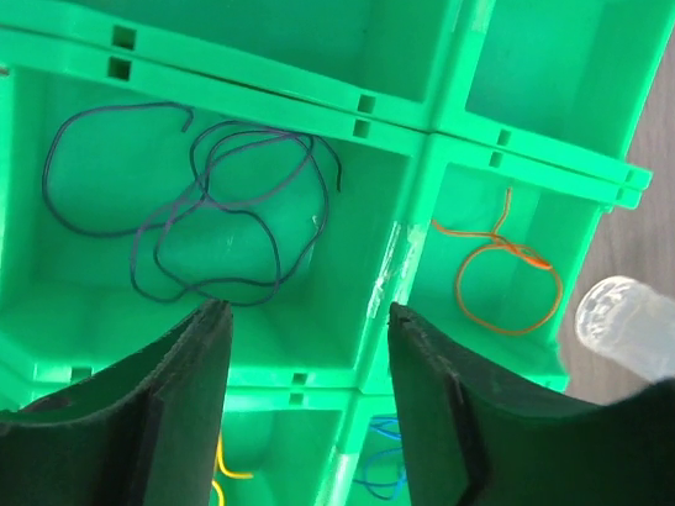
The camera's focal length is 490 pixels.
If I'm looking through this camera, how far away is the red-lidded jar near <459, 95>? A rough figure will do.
I can't answer that: there isn't a red-lidded jar in the photo.
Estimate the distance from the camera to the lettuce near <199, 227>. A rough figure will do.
I don't see the lettuce anywhere in the frame.
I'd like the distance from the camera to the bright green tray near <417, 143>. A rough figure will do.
It's about 199 mm away.
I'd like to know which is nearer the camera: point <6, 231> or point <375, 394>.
Point <6, 231> is the nearer one.
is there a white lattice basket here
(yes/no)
No.
